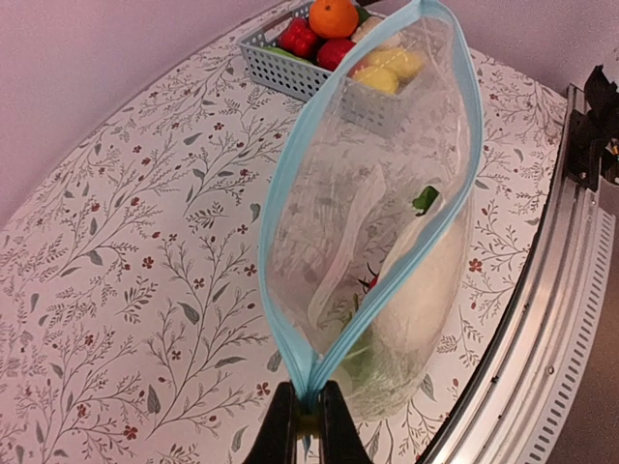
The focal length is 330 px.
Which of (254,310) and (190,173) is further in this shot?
(190,173)

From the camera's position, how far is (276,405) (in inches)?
3.04

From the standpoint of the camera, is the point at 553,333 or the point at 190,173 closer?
the point at 553,333

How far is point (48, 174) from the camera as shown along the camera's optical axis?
47.9 centimetres

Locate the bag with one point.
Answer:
[387, 232]

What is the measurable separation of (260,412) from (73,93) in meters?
0.592

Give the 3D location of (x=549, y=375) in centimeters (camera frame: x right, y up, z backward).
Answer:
(27.4, -16.7, -27.6)

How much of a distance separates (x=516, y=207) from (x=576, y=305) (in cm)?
15.5

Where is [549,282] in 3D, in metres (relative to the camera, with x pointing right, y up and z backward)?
(0.301, -0.068, -0.328)

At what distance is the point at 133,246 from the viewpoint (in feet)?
1.289

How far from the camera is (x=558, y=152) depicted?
0.433 meters

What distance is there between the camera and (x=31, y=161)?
449 mm

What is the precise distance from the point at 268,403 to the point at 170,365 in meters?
0.115

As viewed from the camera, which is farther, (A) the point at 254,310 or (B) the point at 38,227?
(B) the point at 38,227

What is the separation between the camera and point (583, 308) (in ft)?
1.002

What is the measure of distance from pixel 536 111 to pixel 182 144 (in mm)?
615

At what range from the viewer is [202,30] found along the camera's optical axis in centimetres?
61.4

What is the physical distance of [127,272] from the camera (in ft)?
1.231
